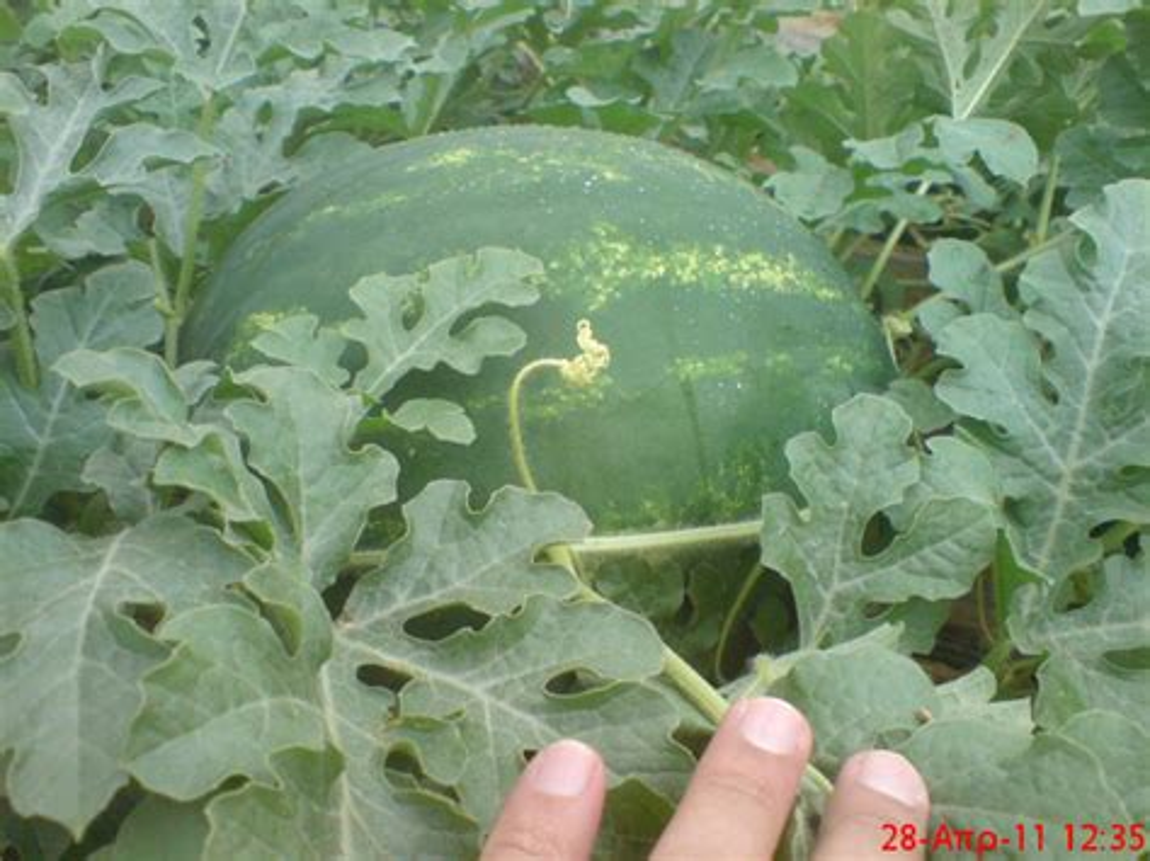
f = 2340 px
The watermelon leaf at (847,517) measures 10 centimeters across.
From the watermelon leaf at (847,517) to the watermelon at (615,268) it is 16 centimeters.
Measured from the camera, the watermelon at (615,268) is 104 centimeters away.
